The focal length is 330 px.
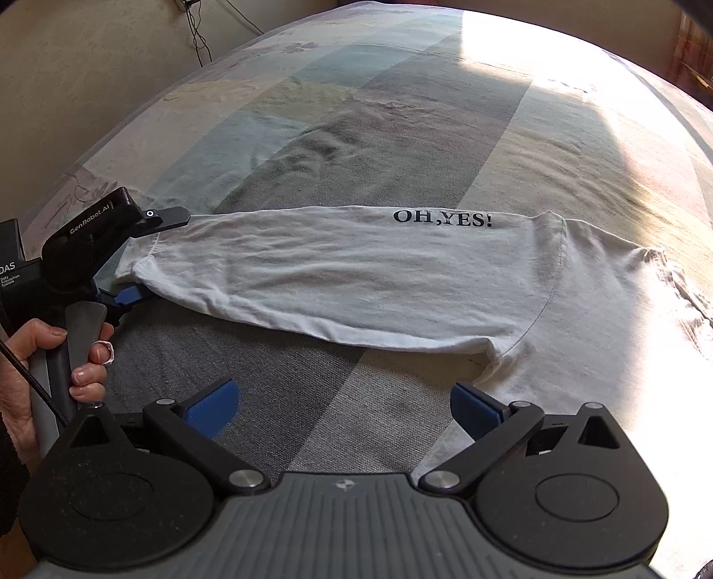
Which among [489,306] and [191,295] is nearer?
[489,306]

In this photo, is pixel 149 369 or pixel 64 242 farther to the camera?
pixel 149 369

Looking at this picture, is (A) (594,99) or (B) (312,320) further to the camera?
(A) (594,99)

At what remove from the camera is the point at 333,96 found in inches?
17.74

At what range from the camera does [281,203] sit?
33.7 cm

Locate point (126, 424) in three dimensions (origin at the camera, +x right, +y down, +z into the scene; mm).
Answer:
(-62, 33, 75)

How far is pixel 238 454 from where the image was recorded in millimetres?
218

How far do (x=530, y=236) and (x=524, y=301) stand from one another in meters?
0.071

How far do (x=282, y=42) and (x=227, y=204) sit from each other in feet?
2.389

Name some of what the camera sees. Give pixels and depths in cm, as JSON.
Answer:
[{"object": "white shirt", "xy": [579, 356], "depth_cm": 20.7}]

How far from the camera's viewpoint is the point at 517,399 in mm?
204

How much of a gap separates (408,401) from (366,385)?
0.031m

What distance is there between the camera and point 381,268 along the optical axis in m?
0.273

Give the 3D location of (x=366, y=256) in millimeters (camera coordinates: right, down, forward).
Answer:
(19, -42, 281)

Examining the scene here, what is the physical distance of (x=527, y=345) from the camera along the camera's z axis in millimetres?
219

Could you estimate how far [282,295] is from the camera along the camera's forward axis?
27.7 cm

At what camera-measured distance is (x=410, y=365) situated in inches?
9.03

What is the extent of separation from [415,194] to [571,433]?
0.284 meters
